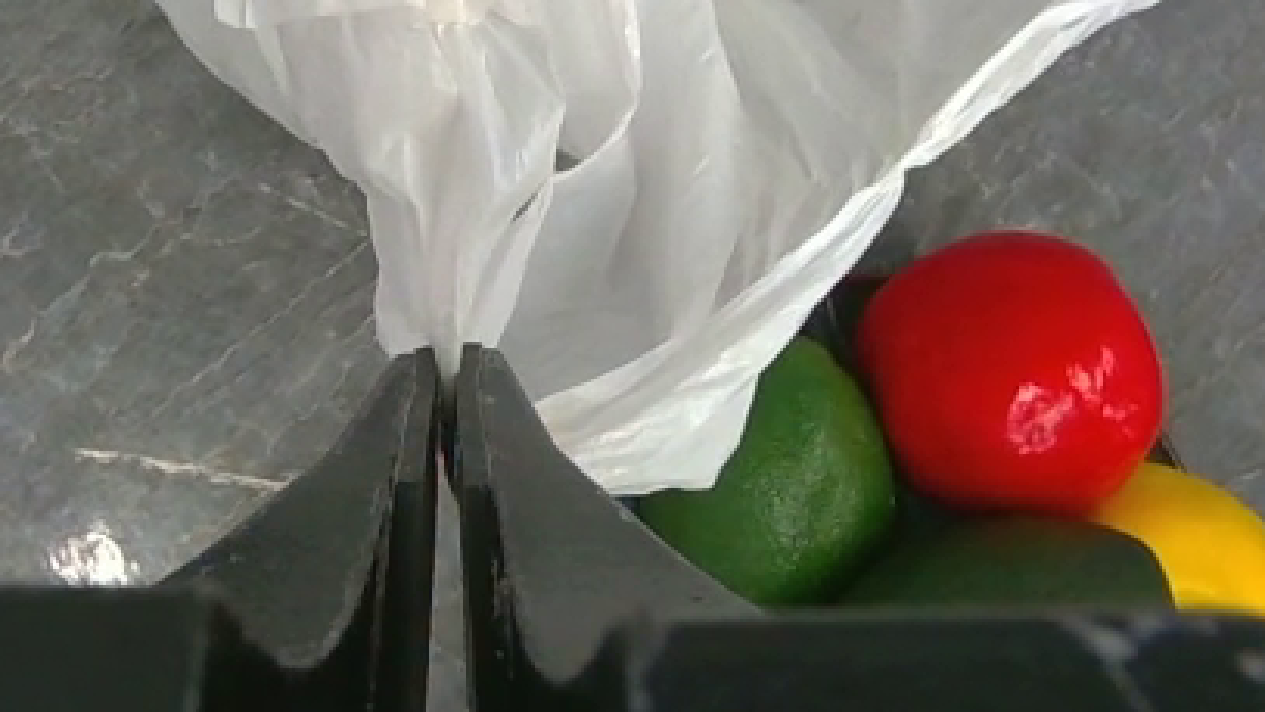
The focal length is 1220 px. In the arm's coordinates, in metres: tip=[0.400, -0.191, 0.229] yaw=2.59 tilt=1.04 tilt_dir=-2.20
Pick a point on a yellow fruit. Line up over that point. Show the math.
Yellow fruit: at (1226, 564)
Spot straight below the gripper: (359, 402)
Offset right in the image ≈ 0.216 m
Offset up in the image ≈ -0.043 m
Image right, in the arm's axes = (cos(yaw), sin(yaw)) = (cos(2.59), sin(2.59)) = (-0.852, 0.524)
Image up, in the arm's axes = (-sin(yaw), cos(yaw)) = (-0.524, -0.852)
Move = offset right · image right + offset up · image up = 0.216 · (-0.852, 0.524) + (-0.043) · (-0.524, -0.852) = (-0.162, 0.150) m
New position = tip + move = (0.400, -0.191) + (-0.162, 0.150) = (0.238, -0.041) m
Length of the move = √((-0.162)² + 0.150²) = 0.221 m
Lined up before the move (within 0.02 m)? 0.221 ≥ 0.02, so no
